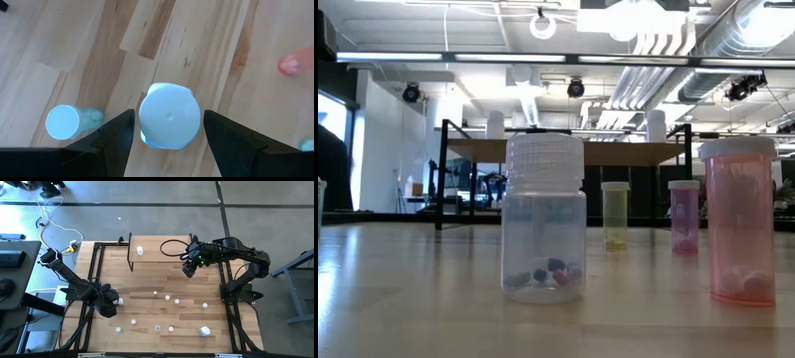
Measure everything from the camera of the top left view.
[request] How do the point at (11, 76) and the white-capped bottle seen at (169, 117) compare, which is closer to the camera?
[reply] The white-capped bottle seen at (169, 117) sits closer.
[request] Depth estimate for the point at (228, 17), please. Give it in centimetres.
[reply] Close to 19.4 centimetres.
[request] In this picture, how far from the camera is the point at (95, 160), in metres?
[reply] Its depth is about 0.050 metres.
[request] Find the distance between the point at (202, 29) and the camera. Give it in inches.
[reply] Approximately 7.6 inches.
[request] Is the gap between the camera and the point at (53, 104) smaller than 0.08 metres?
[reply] No.
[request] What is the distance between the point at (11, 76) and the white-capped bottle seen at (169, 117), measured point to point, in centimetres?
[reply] It's about 20.6 centimetres.
